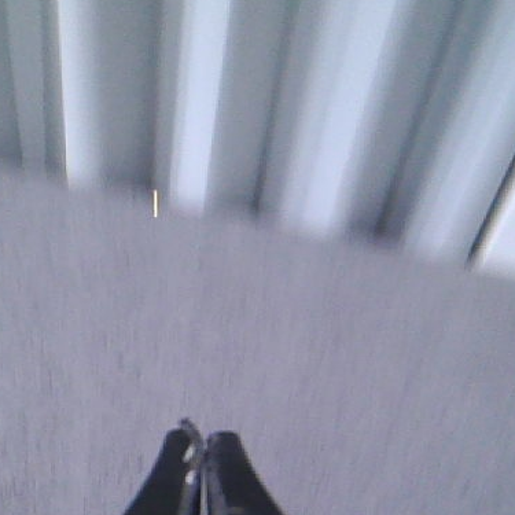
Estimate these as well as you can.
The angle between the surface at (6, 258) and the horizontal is 0 deg.
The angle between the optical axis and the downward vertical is 51 deg.
